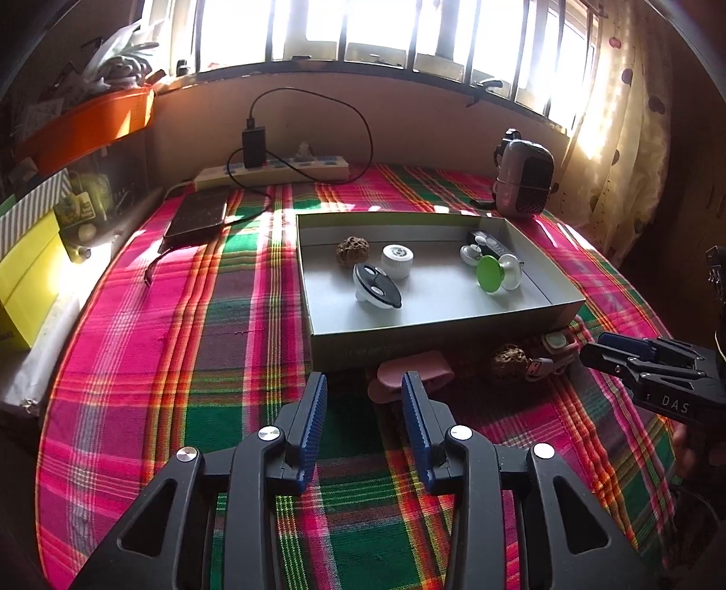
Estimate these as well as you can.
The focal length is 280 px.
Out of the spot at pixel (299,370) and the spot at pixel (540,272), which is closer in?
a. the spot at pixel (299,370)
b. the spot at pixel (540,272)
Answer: a
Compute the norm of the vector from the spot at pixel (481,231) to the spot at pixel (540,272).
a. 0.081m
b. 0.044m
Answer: a
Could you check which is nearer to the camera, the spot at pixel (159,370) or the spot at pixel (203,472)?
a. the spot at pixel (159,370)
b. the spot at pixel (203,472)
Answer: b
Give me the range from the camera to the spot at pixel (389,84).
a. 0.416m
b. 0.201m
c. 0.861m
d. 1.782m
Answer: a
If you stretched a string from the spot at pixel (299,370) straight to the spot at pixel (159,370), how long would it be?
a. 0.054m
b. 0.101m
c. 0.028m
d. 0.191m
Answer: b
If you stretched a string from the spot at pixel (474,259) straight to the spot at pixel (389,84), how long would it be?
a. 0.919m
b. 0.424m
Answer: b
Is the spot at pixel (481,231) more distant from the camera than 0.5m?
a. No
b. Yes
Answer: a
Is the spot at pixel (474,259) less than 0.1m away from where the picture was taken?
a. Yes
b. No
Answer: b
